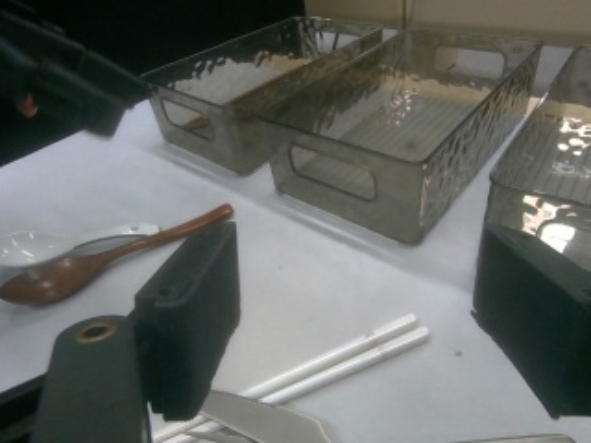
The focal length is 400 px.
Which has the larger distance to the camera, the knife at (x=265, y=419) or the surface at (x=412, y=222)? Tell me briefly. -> The surface at (x=412, y=222) is more distant.
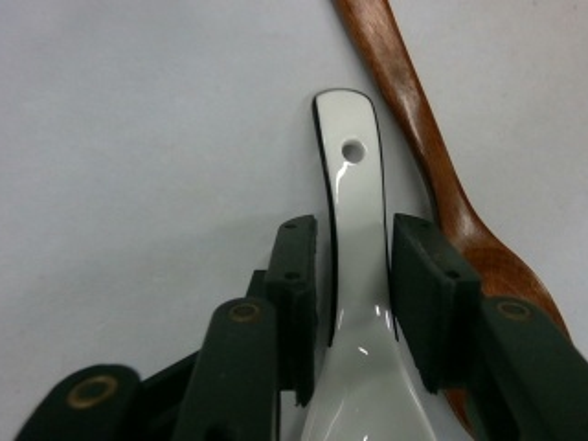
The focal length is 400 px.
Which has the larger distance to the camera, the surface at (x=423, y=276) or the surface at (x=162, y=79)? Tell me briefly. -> The surface at (x=162, y=79) is more distant.
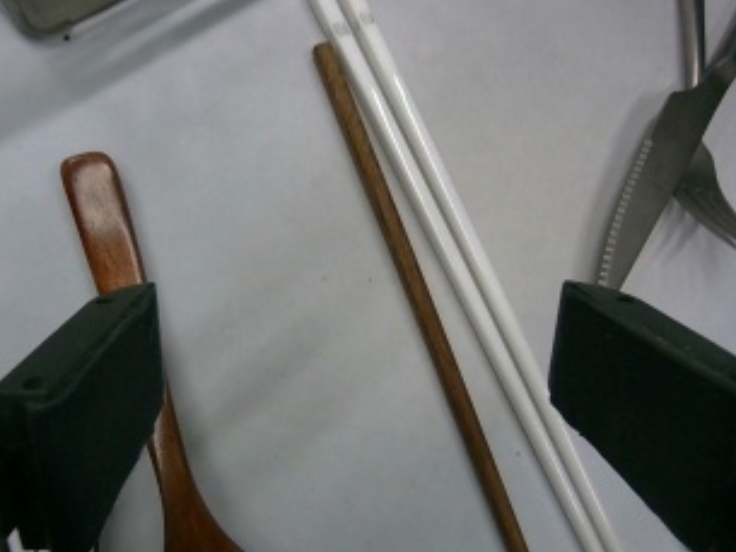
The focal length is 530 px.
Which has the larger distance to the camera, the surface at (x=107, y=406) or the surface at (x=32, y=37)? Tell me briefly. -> The surface at (x=32, y=37) is more distant.
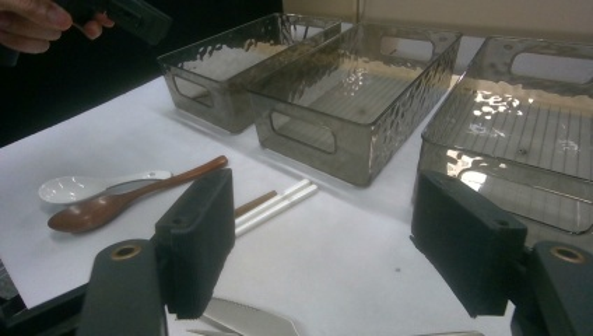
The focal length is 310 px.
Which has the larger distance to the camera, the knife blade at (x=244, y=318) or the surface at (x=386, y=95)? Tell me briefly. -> The surface at (x=386, y=95) is more distant.
